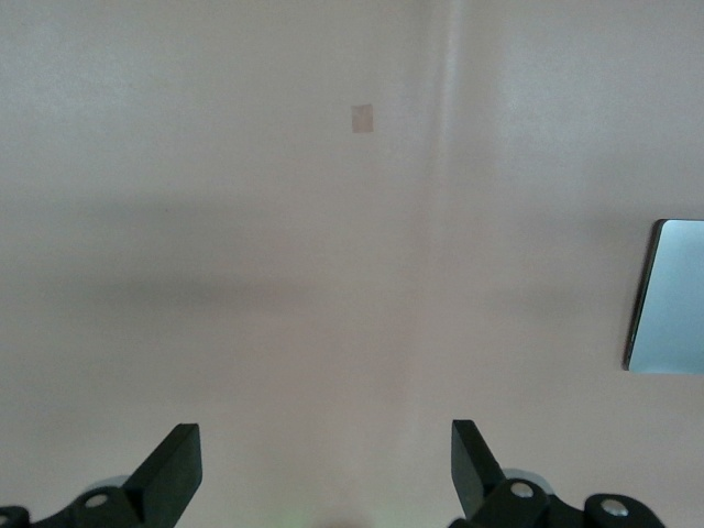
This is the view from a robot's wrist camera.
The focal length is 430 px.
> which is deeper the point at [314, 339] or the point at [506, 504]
point at [314, 339]
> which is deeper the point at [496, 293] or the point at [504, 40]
point at [496, 293]
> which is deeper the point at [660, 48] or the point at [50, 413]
point at [50, 413]
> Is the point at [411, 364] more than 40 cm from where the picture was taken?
yes
